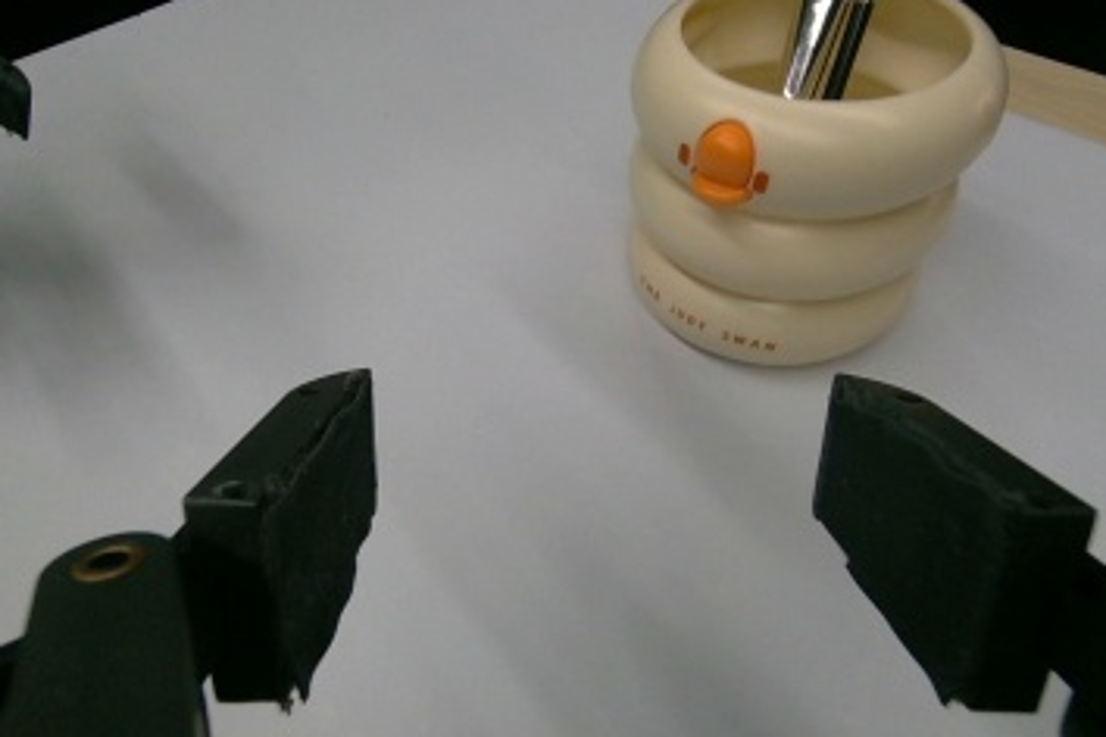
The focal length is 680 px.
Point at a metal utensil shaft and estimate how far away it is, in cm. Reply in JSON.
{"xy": [826, 35], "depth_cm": 20.3}
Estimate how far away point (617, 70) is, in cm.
35.9
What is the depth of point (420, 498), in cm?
21.9
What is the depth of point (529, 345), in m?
0.253
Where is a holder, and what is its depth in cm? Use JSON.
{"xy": [810, 176], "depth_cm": 16.9}
